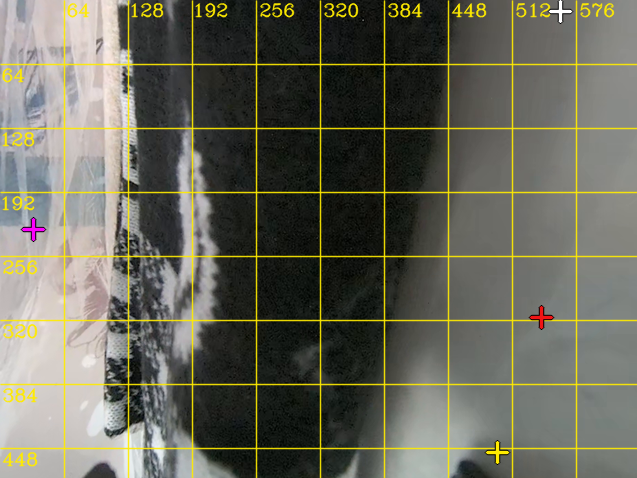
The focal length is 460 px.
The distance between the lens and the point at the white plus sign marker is 0.07 m.
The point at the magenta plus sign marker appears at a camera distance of 0.55 m.
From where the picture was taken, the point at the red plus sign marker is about 0.08 m away.
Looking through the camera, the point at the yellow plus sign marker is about 0.09 m away.
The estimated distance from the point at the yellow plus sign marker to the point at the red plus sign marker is 0.03 m.
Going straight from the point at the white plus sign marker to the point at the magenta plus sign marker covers 0.62 m.
